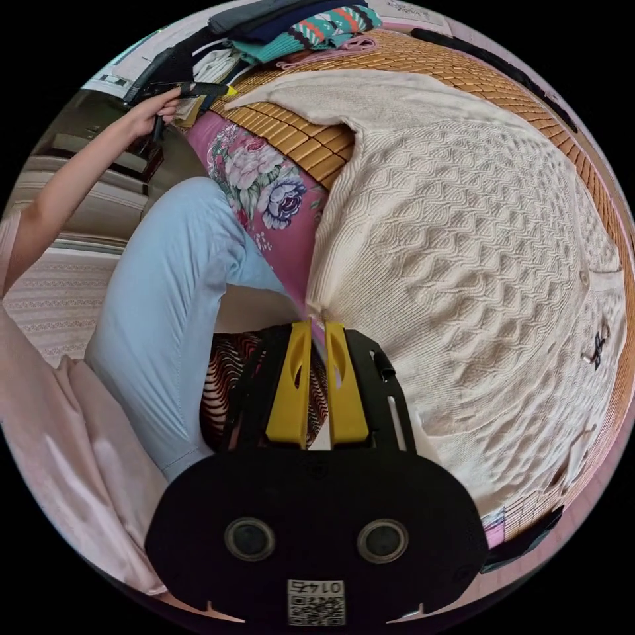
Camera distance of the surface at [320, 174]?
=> About 148 mm from the camera.
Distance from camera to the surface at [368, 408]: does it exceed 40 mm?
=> Yes.
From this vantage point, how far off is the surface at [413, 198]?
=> Somewhere near 122 mm.
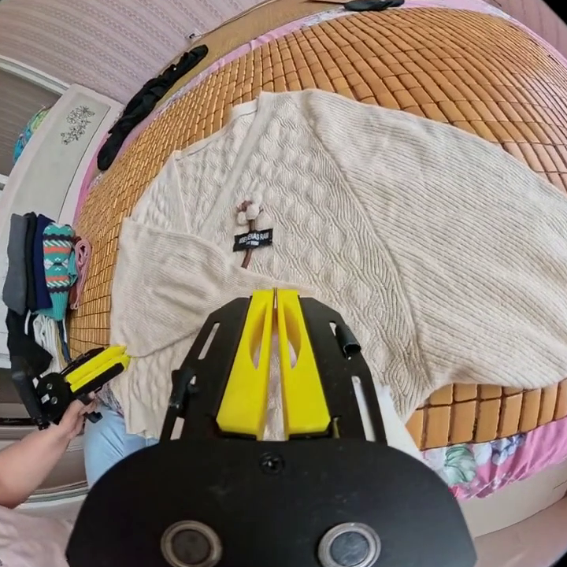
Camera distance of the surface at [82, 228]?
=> About 692 mm from the camera.
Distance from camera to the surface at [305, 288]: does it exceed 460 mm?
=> No.
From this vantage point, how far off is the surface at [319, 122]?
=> Somewhere near 216 mm.
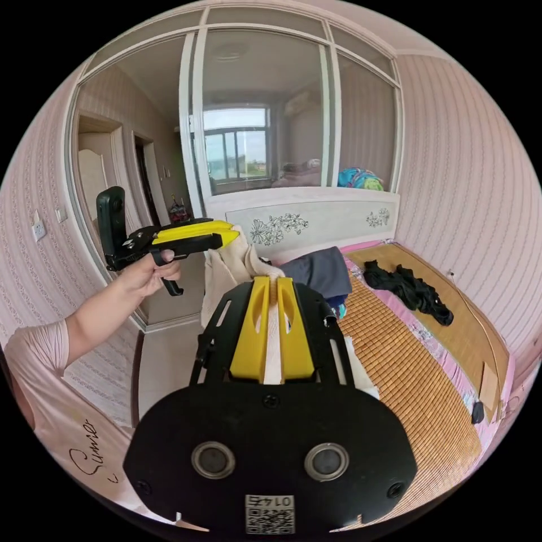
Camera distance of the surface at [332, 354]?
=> About 64 mm from the camera.
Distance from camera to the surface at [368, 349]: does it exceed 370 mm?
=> Yes.
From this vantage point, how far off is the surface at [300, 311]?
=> Somewhere near 85 mm.
